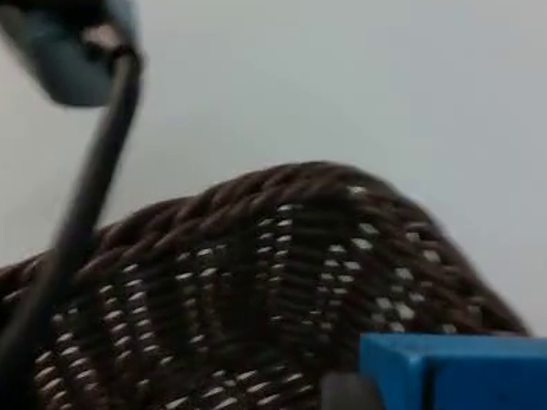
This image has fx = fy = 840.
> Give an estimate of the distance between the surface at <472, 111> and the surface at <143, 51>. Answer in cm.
20.5 centimeters
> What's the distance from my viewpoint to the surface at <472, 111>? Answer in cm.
52.1 centimeters
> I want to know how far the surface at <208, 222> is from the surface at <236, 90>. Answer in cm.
20.0 centimeters
